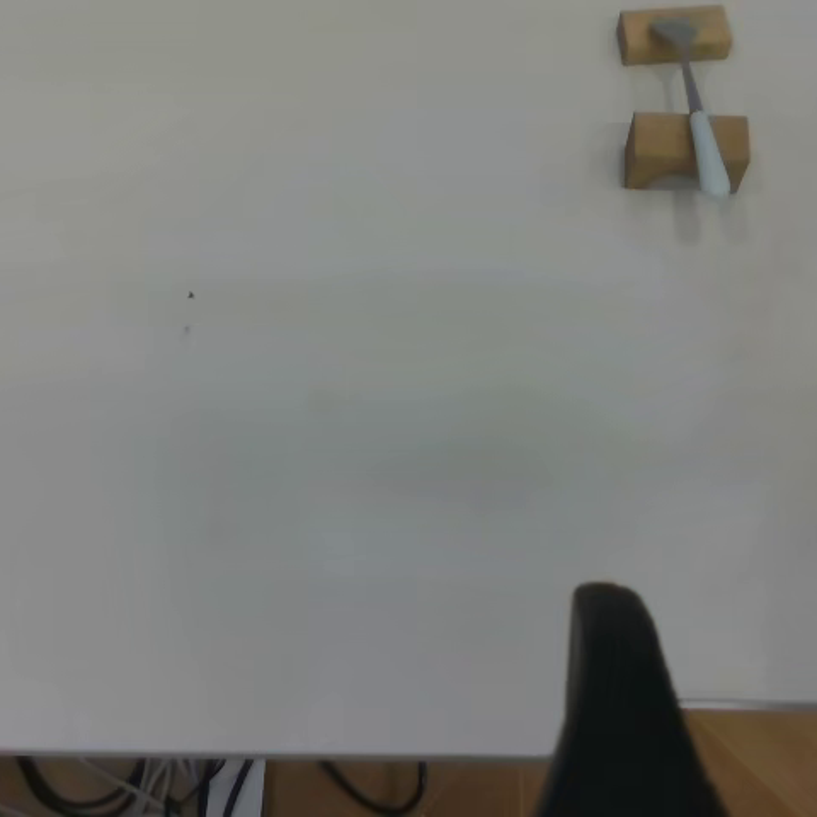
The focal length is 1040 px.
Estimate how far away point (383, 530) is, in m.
0.492
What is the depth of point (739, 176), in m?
0.556
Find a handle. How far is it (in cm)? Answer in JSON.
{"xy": [710, 162], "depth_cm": 54.2}
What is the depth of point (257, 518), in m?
0.498
